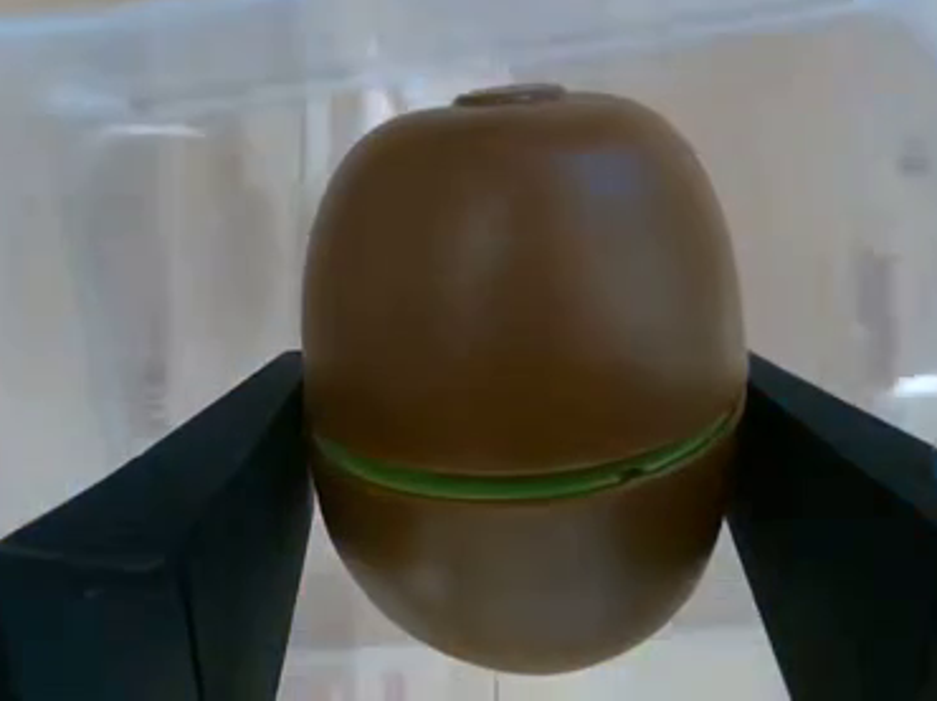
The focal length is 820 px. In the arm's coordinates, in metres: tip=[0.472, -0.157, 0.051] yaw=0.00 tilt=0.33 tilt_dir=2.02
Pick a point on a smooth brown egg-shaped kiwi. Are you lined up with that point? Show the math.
Smooth brown egg-shaped kiwi: at (522, 378)
Going straight down, the gripper lands at: (522, 386)
Gap right in the image: about 0.001 m
Gap up in the image: about 0.007 m
Image right, in the arm's axes = (cos(yaw), sin(yaw)) = (cos(0.00), sin(0.00)) = (1.000, 0.000)
Image up, in the arm's axes = (-sin(yaw), cos(yaw)) = (0.000, 1.000)
Move = gap right * image right + gap up * image up = 0.001 * (1.000, 0.000) + 0.007 * (0.000, 1.000) = (0.001, 0.007) m
Goal = tip + move = (0.472, -0.157) + (0.001, 0.007) = (0.473, -0.150) m
Distance to move = sqrt(0.001^2 + 0.007^2) = 0.007 m
Lined up (within 0.02 m)? 0.007 < 0.02, so yes
